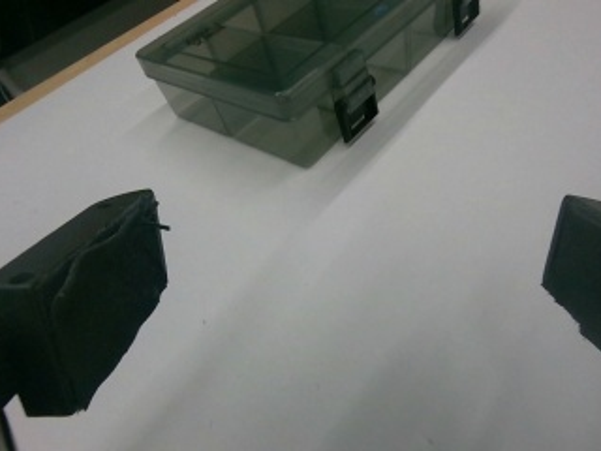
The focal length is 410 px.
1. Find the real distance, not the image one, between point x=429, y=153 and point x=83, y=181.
21.0 centimetres
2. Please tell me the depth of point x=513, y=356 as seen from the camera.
12.7 centimetres
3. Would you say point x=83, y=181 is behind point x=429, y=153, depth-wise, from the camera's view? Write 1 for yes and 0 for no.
1
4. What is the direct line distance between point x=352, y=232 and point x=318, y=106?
6.4 centimetres
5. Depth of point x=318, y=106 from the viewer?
19.5 centimetres
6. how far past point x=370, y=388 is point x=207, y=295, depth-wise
4.4 centimetres
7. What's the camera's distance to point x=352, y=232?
17.9 centimetres
